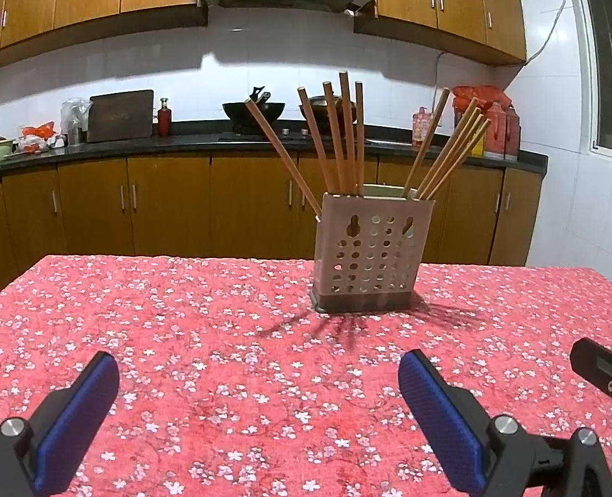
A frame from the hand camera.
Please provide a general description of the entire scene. A perforated, light-coloured holder containing several wooden chopsticks stands on a table covered with a red floral cloth. Behind it is a kitchen with brown wooden cabinets, a dark countertop holding pans, bottles and other items, and a white tiled wall. Parts of a gripper with blue pads are visible at the lower edge of the view.
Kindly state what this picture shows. The picture shows a kitchen in which a holder of wooden chopsticks stands on a table with a red floral covering, seen from behind blue-padded gripper fingers.
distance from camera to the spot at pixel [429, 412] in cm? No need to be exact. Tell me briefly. Maybe 9 cm.
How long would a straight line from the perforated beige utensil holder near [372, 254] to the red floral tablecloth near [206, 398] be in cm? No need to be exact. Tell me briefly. Looks like 24 cm.
